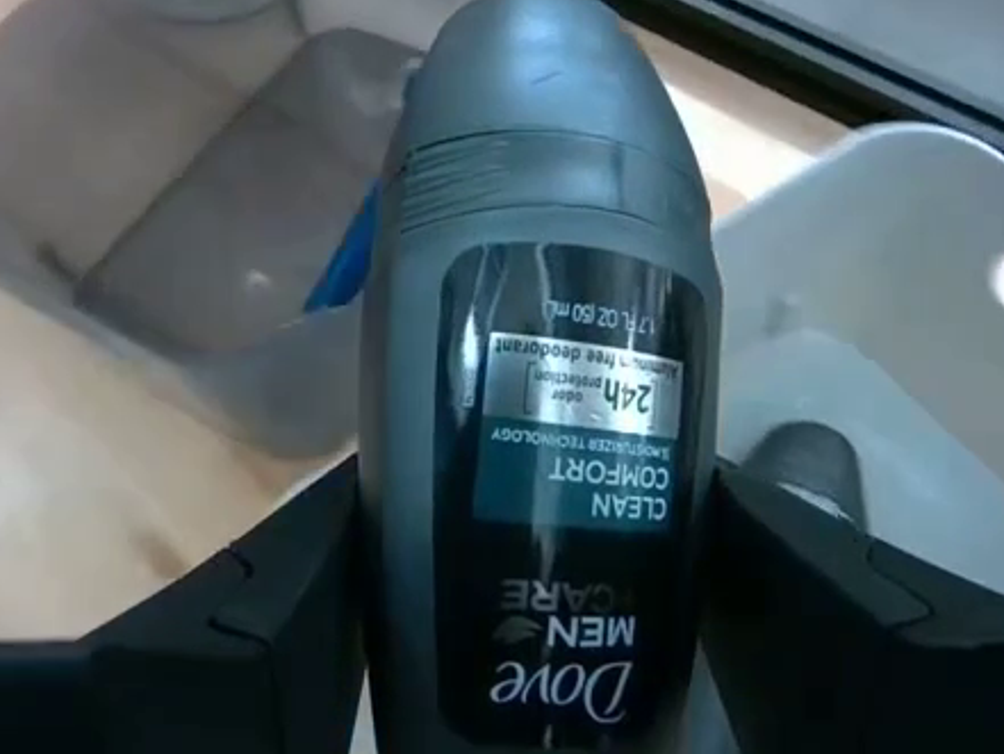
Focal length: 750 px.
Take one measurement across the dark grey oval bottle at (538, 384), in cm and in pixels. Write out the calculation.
True span ≈ 4.1 cm
Edges: (363, 379), (716, 390)
Span in pixels = √((716 - 363)² + (390 - 379)²) = 353 px
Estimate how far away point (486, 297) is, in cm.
7.8
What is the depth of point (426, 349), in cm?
7.9
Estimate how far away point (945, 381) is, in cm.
21.0
